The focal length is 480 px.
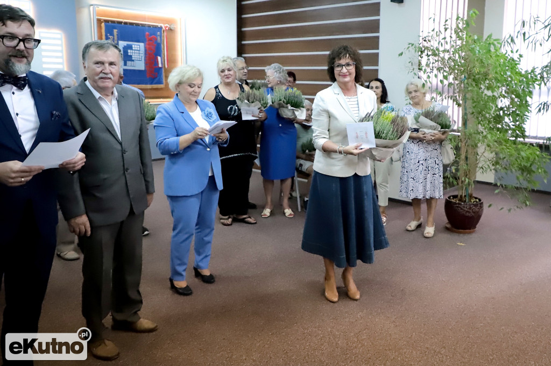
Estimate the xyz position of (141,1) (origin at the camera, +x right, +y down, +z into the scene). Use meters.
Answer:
(-2.22, -3.03, 8.04)

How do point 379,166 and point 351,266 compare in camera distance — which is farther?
point 379,166

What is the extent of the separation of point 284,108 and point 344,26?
2.43 metres

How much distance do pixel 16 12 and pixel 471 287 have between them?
3349mm

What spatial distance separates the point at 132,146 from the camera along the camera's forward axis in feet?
8.39

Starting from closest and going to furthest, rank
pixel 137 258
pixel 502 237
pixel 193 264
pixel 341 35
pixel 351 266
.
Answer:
pixel 137 258
pixel 351 266
pixel 193 264
pixel 502 237
pixel 341 35

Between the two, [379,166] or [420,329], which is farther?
[379,166]

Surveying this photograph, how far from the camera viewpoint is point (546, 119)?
654 centimetres

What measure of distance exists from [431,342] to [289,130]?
3.15m

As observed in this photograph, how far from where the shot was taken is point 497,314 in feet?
10.5

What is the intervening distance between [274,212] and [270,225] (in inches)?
20.7

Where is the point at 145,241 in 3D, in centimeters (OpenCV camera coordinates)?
(-126, 57, 470)

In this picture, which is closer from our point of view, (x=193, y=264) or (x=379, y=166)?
(x=193, y=264)

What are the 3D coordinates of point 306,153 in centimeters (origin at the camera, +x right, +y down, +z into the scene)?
(38, -35, 584)

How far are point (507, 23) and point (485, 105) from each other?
2.97 m

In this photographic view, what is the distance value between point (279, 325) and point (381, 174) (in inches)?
110

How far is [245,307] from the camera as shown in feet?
10.8

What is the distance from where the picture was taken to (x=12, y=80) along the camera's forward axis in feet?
6.48

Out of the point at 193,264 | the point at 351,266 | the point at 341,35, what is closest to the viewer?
the point at 351,266

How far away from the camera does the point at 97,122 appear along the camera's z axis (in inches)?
94.8

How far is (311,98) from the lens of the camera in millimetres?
7641

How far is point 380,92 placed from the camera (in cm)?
566

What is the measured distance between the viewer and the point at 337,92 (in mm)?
3148
